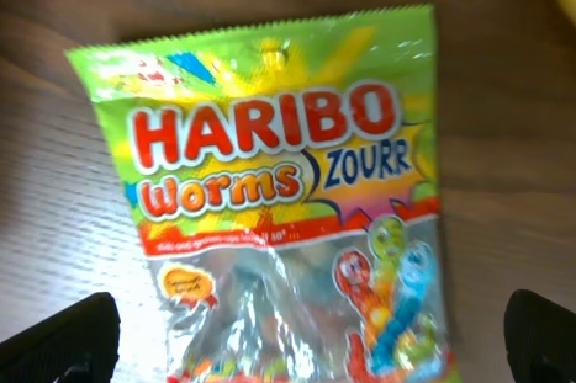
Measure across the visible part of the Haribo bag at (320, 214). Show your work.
True size ≈ 12.7 cm
Opposite edges: (140, 234), (438, 202)
Apparent size = √((438 − 140)² + (234 − 202)²) = 300 px
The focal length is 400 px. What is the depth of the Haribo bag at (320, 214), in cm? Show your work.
Distance from the camera = focal length × true size / apparent size = 400 × 12.7 / 300 = 16.9 cm
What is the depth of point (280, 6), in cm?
16.6
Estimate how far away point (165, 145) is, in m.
0.156
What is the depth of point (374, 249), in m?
0.162
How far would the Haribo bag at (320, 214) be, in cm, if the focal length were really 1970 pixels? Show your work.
Distance from the camera = focal length × true size / apparent size = 1970 × 12.7 / 300 = 83.4 cm
